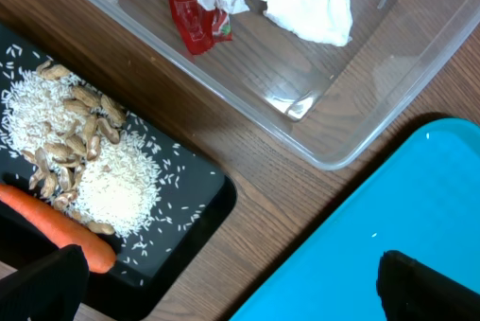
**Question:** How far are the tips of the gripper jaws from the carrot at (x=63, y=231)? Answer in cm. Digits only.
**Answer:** 25.9

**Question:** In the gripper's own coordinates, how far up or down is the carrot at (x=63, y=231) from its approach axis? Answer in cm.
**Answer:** 12.4 down

